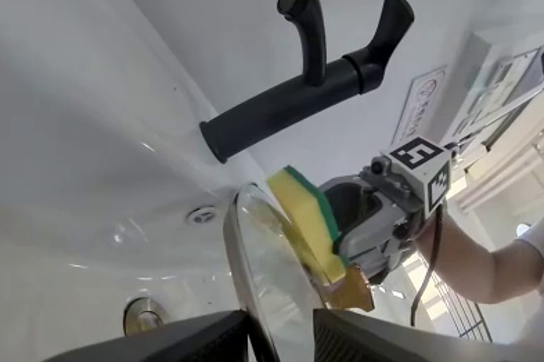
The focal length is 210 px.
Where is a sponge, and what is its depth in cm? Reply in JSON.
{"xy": [303, 203], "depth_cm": 17.5}
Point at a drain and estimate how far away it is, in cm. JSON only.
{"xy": [200, 216], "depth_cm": 17.5}
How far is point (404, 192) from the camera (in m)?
0.23
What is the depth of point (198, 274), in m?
0.26
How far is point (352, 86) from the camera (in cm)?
17.4
